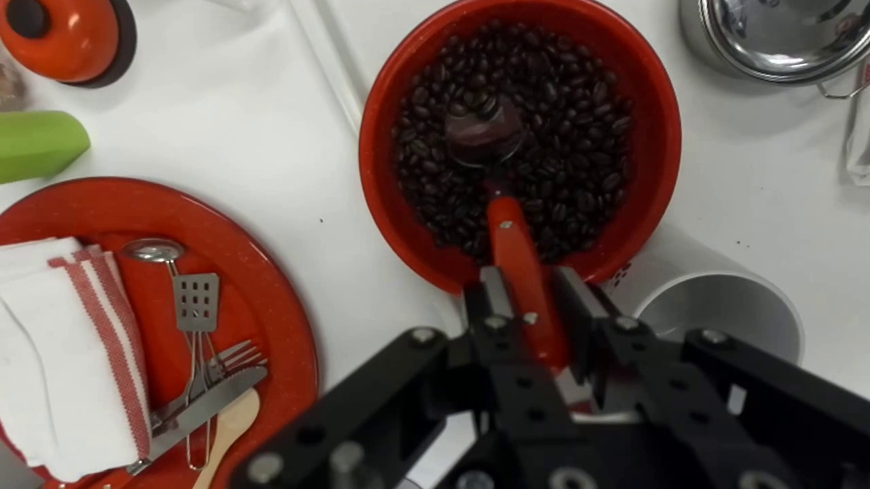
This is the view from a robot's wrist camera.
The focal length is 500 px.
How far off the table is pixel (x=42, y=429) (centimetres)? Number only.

4.4

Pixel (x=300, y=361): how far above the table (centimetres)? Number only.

1.9

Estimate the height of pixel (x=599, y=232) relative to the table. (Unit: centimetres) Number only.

3.5

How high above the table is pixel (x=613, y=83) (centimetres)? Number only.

3.6

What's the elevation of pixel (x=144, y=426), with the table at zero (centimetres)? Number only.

3.4

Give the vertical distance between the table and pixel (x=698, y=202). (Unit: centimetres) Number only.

0.0

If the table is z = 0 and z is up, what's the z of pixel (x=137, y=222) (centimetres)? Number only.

1.5

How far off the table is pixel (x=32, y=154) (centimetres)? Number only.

3.9

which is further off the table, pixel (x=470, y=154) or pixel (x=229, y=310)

pixel (x=470, y=154)

